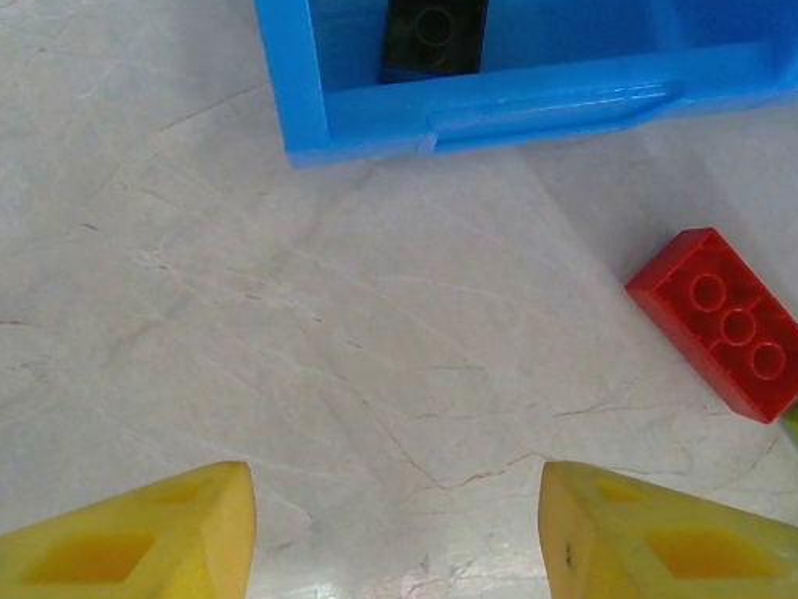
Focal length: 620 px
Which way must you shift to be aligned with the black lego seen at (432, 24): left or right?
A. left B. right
B
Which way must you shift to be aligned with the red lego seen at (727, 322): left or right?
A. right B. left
A
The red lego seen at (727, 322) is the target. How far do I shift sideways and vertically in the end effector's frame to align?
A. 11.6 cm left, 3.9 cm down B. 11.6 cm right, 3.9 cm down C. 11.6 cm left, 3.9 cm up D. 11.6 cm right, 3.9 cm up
B
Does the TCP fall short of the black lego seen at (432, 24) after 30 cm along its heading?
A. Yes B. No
B
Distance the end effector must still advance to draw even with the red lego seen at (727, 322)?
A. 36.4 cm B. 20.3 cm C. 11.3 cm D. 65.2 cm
C
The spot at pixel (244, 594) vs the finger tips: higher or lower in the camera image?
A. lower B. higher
A
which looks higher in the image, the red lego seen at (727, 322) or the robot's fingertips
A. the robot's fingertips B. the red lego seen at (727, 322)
B
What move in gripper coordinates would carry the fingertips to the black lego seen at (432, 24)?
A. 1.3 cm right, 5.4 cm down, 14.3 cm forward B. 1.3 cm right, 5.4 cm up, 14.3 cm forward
B
